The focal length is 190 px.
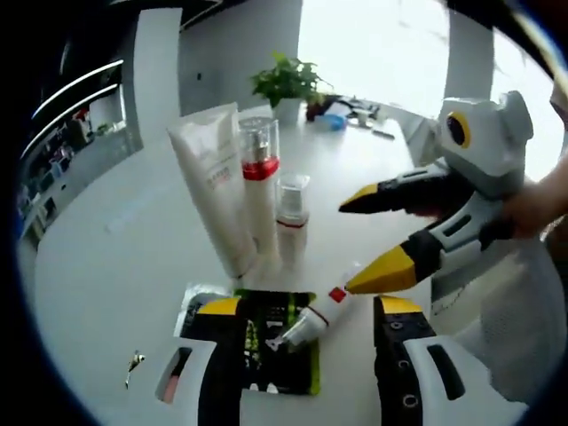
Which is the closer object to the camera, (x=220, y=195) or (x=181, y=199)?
(x=220, y=195)

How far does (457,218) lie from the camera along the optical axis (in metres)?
0.097

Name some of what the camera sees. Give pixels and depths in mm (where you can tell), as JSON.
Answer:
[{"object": "dark sachet", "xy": [280, 359], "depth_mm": 143}, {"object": "white tube", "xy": [213, 173], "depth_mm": 112}, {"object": "small scrap", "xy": [133, 359]}, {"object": "red band", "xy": [260, 169]}, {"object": "potted plant", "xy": [286, 80], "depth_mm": 680}, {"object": "small clear-capped bottle", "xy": [290, 217]}]

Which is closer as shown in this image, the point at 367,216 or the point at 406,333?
the point at 406,333

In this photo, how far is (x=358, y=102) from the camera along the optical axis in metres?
1.209

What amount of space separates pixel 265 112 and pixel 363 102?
767mm

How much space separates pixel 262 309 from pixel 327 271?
9.5cm

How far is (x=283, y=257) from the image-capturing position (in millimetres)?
211

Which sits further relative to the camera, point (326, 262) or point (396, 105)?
point (396, 105)

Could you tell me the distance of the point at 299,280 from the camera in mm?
220

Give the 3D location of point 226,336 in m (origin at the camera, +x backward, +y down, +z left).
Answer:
(-0.070, 0.055, 0.035)

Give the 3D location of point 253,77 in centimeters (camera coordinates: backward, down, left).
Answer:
(-70.2, -68.1, 23.8)

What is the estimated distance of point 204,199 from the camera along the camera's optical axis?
0.370ft

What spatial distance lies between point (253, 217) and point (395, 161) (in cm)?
53.1

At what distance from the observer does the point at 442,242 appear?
0.094 metres

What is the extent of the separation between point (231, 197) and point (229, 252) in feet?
0.167

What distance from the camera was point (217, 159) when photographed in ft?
0.370

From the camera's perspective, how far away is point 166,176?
0.407m
